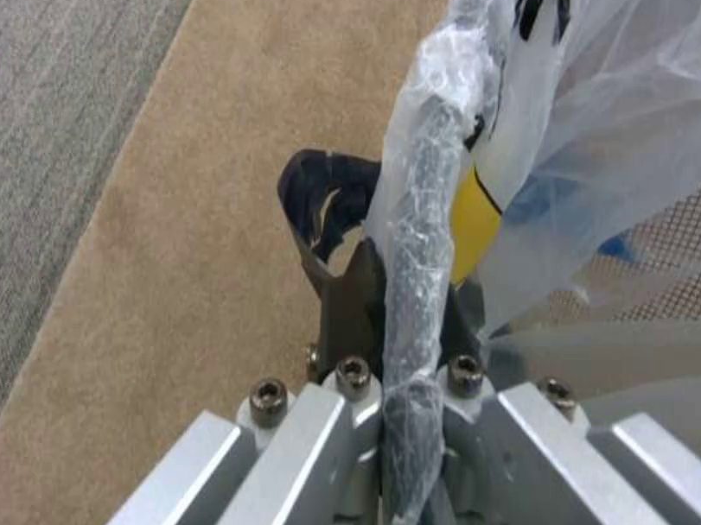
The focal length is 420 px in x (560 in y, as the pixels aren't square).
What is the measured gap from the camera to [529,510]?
8.0 centimetres

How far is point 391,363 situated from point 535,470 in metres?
0.036

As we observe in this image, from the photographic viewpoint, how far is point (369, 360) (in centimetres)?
10.7

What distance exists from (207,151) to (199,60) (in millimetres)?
133

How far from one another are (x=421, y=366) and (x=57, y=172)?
1.910ft

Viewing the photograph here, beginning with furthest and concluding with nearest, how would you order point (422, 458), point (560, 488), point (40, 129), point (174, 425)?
1. point (40, 129)
2. point (174, 425)
3. point (422, 458)
4. point (560, 488)

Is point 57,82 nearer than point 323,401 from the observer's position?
No

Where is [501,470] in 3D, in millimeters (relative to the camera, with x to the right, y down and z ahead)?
(32, 33, 88)

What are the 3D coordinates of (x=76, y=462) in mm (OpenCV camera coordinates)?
(-266, 146, 398)

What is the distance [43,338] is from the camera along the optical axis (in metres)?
0.442

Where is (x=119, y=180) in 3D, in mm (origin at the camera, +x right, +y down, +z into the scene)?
(-289, -77, 523)

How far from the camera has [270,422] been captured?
0.308 ft

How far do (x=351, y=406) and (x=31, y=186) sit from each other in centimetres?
58.1

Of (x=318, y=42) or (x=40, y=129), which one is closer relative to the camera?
(x=40, y=129)

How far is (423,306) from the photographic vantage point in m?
0.103

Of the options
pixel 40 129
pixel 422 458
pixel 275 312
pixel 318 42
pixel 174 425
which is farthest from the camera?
pixel 318 42

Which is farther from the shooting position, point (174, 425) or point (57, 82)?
point (57, 82)

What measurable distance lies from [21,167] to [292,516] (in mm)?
621

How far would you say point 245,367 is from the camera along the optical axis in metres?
0.448

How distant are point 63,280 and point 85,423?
0.134 metres

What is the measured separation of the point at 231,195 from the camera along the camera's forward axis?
20.84 inches

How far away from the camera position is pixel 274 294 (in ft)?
1.588

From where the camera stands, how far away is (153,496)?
7.0cm
